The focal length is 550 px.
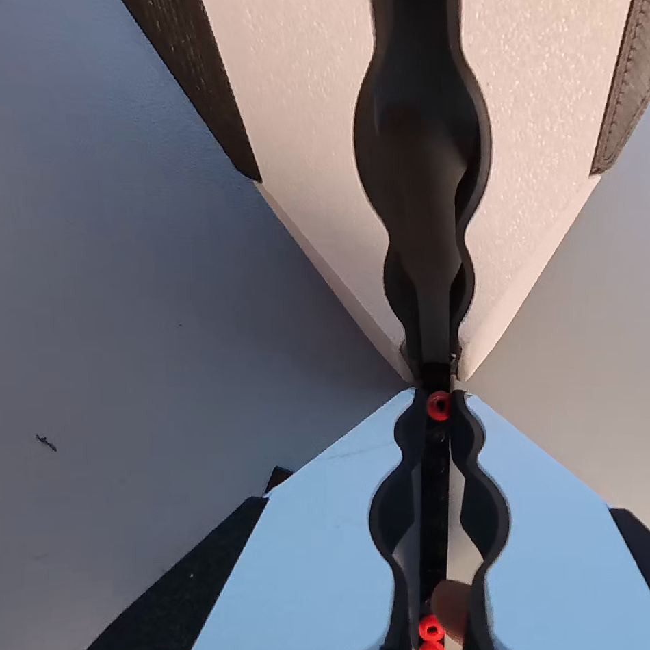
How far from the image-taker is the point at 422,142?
158 millimetres

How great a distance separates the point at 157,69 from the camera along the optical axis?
171 millimetres

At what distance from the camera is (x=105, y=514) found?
166 mm

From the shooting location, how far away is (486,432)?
0.353ft

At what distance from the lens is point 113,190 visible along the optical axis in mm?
171

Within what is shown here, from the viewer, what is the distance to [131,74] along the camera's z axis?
0.172 meters

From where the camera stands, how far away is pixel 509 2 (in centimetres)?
8.8

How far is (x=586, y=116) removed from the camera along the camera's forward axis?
94mm

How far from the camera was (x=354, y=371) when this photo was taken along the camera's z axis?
0.515 feet
